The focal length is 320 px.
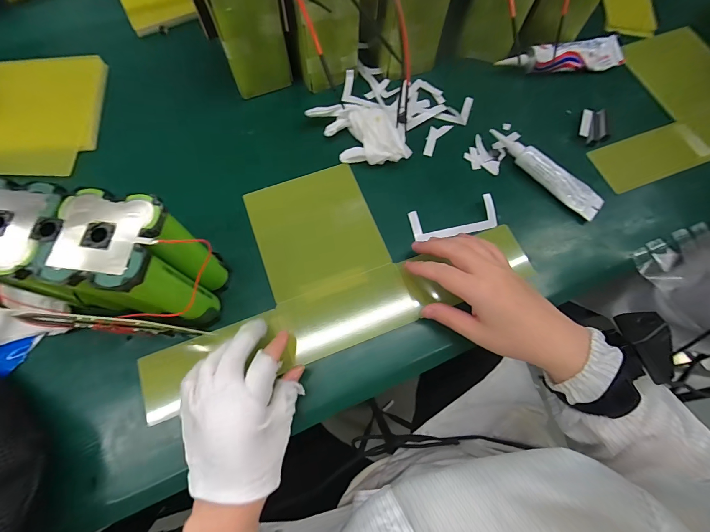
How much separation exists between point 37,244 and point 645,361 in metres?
0.458

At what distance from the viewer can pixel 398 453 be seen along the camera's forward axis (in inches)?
16.85

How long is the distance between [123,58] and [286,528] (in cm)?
65.4

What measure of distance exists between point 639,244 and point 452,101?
27.4 centimetres

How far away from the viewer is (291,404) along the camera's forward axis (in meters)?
0.276

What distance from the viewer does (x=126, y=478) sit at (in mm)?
278

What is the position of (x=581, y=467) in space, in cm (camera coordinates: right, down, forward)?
(17.9, 16.0, 25.4)

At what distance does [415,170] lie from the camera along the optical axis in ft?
1.289

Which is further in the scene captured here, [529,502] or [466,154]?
[466,154]

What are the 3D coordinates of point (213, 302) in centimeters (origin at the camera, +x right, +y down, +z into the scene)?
(-13.4, 3.5, 30.5)

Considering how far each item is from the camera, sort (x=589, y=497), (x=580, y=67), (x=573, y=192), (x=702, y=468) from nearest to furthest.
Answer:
(x=589, y=497)
(x=702, y=468)
(x=573, y=192)
(x=580, y=67)

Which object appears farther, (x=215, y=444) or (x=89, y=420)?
(x=89, y=420)

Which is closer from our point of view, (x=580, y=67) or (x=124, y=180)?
(x=124, y=180)

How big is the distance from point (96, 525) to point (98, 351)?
0.473ft

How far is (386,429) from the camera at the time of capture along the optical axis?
730 millimetres

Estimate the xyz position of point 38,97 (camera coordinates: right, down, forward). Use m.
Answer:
(-0.383, -0.204, 0.389)

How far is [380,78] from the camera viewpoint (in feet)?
1.427

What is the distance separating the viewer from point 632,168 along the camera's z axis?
470 mm

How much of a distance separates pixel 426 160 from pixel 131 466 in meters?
0.434

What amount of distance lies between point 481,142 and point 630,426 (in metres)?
0.324

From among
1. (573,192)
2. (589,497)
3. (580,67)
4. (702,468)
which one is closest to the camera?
(589,497)

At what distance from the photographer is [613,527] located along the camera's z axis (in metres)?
0.204

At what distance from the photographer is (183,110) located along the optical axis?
1.367ft
